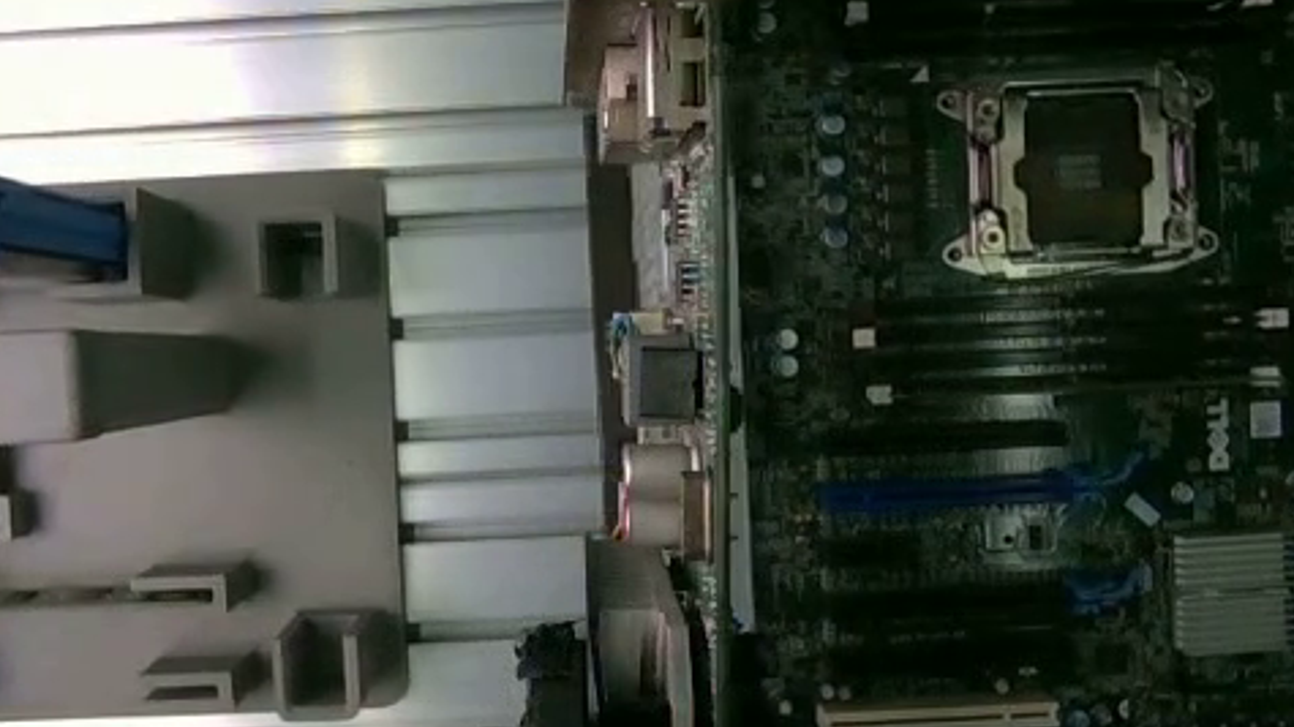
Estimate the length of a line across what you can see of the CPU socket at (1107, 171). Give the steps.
True size ≈ 8.2 cm
Edge pixels: (967, 178), (1190, 168)
Apparent size = √((1190 − 967)² + (178 − 168)²) = 223 px
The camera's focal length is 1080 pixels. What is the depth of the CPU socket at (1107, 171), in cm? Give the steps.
Distance = focal length × true size / apparent size = 1080 × 8.2 / 223 = 39.7 cm
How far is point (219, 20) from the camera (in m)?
0.41
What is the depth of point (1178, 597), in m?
0.39
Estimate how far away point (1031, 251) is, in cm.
38.9
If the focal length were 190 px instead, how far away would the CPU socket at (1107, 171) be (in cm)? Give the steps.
Distance = focal length × true size / apparent size = 190 × 8.2 / 223 = 7.0 cm
